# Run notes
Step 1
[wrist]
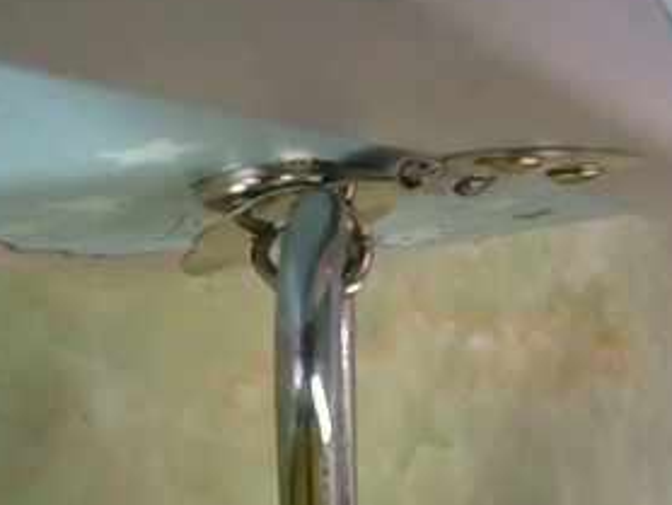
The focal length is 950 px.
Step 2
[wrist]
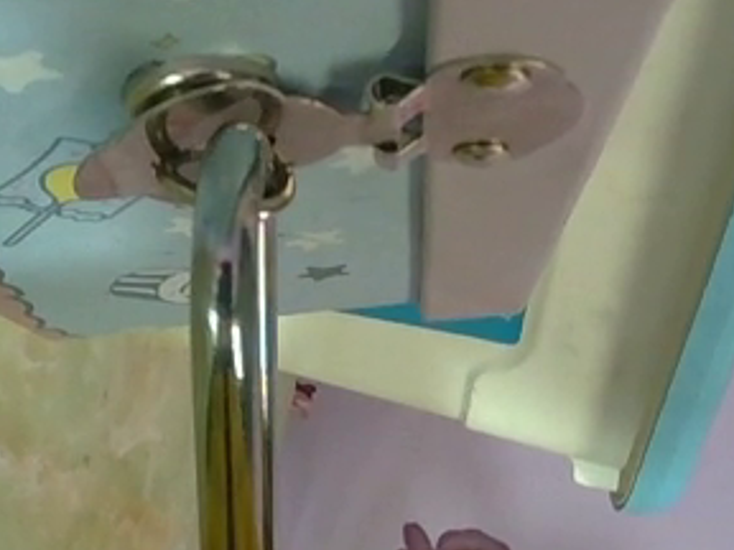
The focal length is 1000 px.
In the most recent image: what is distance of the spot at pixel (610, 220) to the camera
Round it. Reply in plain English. Close to 32 centimeters.
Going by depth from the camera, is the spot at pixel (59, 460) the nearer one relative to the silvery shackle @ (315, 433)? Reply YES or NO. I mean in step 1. NO
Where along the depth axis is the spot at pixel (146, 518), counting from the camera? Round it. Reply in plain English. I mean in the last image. Maybe 35 centimeters.
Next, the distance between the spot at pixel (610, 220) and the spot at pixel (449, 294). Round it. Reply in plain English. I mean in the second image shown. They're about 21 centimeters apart.
